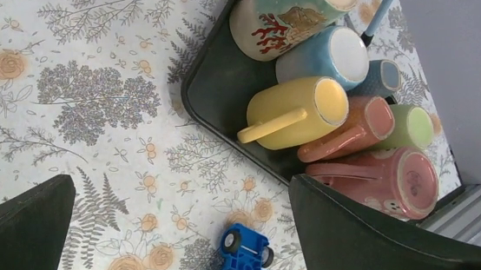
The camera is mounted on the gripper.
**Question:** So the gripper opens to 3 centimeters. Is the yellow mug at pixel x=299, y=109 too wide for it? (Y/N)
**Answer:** Y

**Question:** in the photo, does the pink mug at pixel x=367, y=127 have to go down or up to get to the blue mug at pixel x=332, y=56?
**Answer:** up

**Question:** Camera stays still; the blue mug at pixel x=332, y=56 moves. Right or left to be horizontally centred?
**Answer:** left

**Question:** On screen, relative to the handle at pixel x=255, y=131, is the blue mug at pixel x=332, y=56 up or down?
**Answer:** up

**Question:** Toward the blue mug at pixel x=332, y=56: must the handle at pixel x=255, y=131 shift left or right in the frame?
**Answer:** right

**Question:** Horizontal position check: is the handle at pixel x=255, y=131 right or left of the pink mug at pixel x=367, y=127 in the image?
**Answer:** left

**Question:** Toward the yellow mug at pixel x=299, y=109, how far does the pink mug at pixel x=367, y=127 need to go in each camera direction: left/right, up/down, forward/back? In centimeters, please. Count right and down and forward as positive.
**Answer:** [-9.0, -1.8, -3.0]

